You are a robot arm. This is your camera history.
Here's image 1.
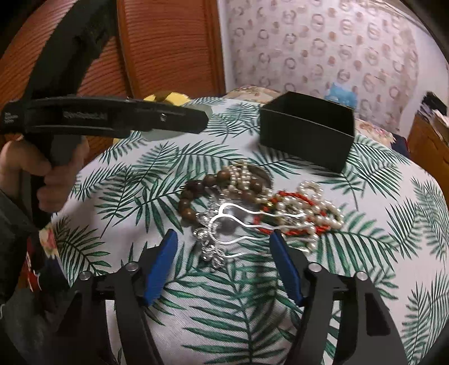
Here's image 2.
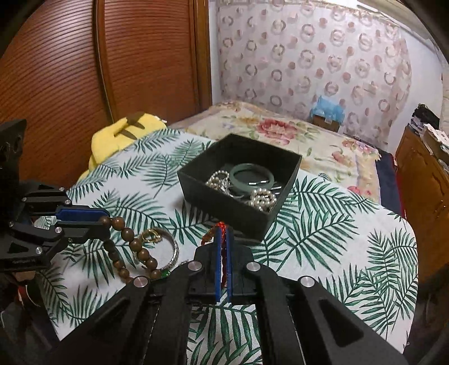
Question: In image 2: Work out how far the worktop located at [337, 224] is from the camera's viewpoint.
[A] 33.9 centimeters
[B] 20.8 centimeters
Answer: B

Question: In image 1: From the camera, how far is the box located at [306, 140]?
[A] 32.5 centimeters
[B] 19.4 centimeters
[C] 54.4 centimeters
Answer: B

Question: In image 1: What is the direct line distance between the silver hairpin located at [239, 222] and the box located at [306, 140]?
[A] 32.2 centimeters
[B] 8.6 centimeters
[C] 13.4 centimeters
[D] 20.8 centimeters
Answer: C

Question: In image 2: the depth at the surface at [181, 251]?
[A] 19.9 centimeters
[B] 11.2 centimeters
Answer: A

